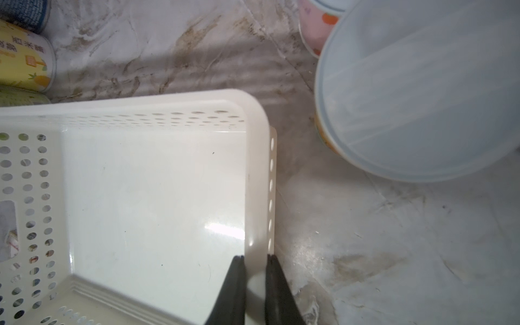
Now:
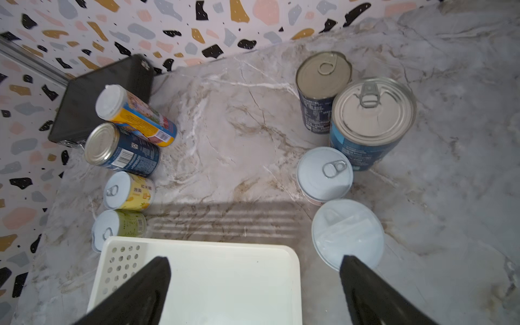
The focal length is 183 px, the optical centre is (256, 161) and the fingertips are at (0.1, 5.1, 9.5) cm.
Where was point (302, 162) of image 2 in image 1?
out of view
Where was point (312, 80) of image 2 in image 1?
out of view
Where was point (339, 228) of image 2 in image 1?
[395, 56]
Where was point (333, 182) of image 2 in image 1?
out of view
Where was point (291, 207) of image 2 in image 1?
[277, 71]
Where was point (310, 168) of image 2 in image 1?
out of view
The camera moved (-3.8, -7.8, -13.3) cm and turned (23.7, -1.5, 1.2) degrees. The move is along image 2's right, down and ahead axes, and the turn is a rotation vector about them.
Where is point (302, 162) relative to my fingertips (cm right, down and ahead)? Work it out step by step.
Same point in image 1: out of view, so can't triangulate
Depth by eye ≈ 27.1 cm
Right of the camera = (x − centre x) × depth ÷ focal length = (302 − 256) × 27.1 ÷ 183 = 6.8 cm
Down from the camera = (y − centre y) × depth ÷ focal length = (162 − 161) × 27.1 ÷ 183 = 0.1 cm
Offset = (right, down, depth) − fingertips = (6.8, 0.1, 27.1) − (0.1, 5.1, 9.5) = (6.7, -5.0, 17.6) cm
Between the fingers? no
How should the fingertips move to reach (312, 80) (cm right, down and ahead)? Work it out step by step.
Same point in image 1: out of view, so can't triangulate
Depth by eye ≈ 25.6 cm
Right of the camera ≈ 7.8 cm
Down from the camera ≈ -10.6 cm
Offset = (right, down, depth) − fingertips = (7.8, -10.6, 25.6) − (0.1, 5.1, 9.5) = (7.7, -15.7, 16.1) cm
Between the fingers? no
